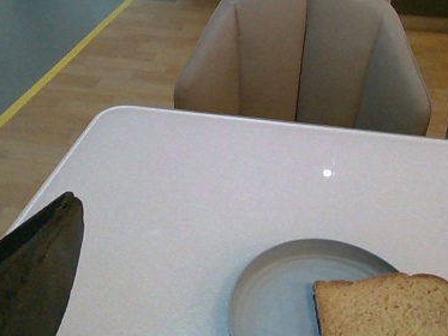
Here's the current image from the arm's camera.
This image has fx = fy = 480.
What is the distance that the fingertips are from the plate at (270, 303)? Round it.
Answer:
Estimated at 43 centimeters.
